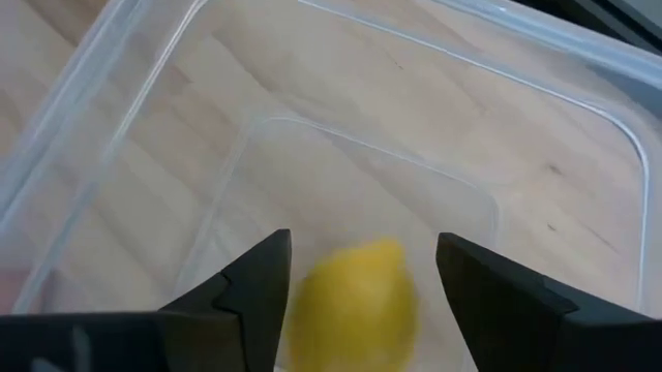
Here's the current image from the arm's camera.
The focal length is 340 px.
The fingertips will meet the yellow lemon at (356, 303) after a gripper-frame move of 0.0 inches left, 1.2 inches down and 0.4 inches forward.
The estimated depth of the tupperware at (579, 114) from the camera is 6.8 inches.
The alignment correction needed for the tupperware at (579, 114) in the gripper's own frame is 4.7 inches right and 1.2 inches up.
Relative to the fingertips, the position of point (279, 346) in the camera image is lower.
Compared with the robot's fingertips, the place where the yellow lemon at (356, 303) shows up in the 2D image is lower.
